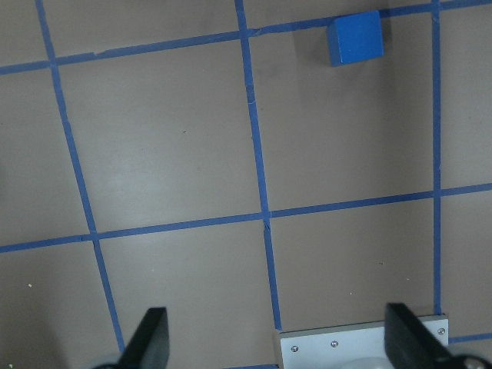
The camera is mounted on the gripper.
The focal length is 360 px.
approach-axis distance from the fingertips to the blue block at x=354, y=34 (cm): 26.3
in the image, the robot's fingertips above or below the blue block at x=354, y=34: below
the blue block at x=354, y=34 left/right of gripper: right
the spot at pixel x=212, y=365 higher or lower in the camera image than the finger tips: lower
